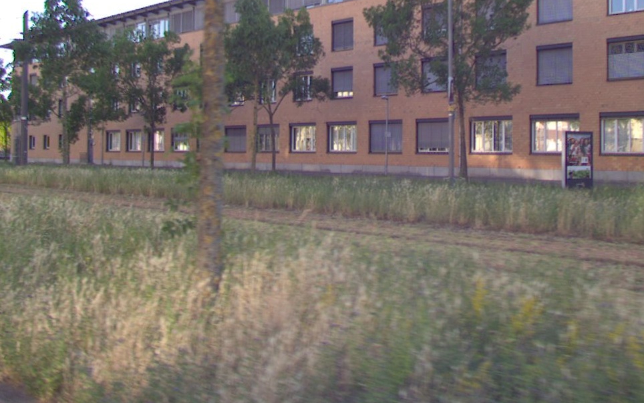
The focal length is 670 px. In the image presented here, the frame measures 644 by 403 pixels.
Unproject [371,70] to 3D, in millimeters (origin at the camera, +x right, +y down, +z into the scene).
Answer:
(3186, -8101, 41727)

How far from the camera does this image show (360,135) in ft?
140

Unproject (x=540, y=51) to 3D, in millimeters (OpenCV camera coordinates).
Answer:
(11415, -7602, 33653)

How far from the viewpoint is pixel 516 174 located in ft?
115

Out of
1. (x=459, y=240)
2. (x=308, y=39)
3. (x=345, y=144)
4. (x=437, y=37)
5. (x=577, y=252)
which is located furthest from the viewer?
(x=345, y=144)

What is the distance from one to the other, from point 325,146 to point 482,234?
3271cm

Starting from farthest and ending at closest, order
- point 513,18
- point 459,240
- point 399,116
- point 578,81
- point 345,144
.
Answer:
point 345,144, point 399,116, point 578,81, point 513,18, point 459,240

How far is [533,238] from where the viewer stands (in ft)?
39.0

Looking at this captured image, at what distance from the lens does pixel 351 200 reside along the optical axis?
15.5 meters

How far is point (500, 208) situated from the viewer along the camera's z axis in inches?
526

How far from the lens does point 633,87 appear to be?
30.4 meters

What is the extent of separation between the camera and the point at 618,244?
35.7 feet

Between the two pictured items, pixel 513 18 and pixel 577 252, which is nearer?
pixel 577 252

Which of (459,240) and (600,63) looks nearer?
(459,240)

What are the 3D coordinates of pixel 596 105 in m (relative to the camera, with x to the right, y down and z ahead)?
(13.52, -4.54, 31.64)

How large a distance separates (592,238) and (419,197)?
430 cm

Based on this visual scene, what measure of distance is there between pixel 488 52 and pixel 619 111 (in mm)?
7000

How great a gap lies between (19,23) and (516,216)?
3045cm

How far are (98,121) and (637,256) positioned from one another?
52475 mm

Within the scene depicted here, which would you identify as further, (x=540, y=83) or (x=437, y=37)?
(x=540, y=83)

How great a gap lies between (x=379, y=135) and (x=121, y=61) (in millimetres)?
18152

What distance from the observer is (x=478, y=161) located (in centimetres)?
3655

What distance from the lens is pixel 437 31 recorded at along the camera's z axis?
26380 mm
